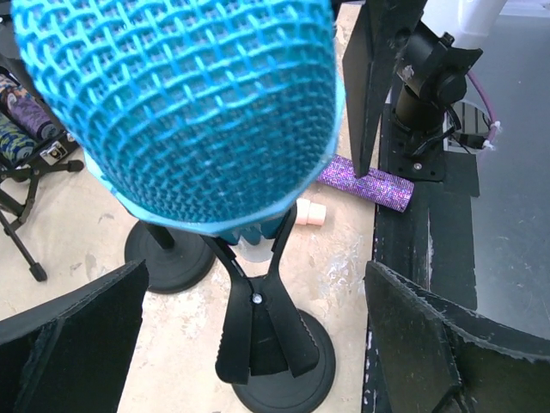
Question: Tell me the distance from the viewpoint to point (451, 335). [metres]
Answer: 0.078 metres.

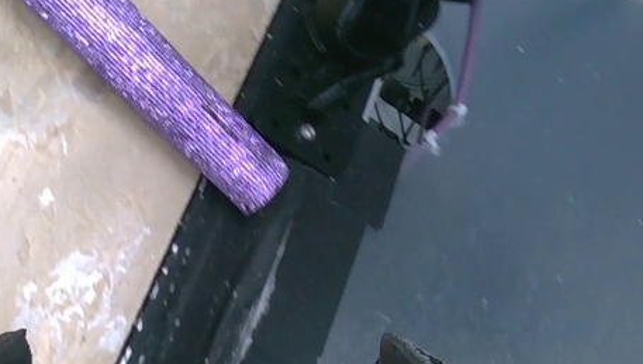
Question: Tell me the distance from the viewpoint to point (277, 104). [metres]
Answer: 0.386 metres.

